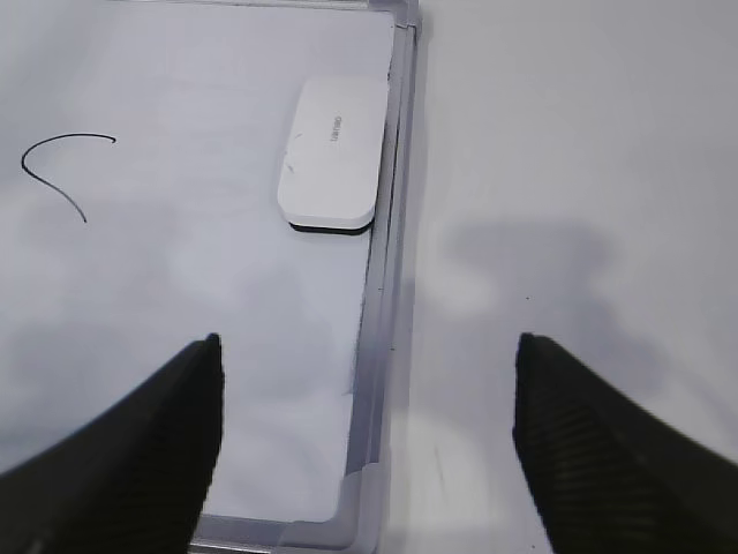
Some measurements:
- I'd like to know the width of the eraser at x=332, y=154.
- 6.1 centimeters
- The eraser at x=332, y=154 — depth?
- 36.4 centimeters
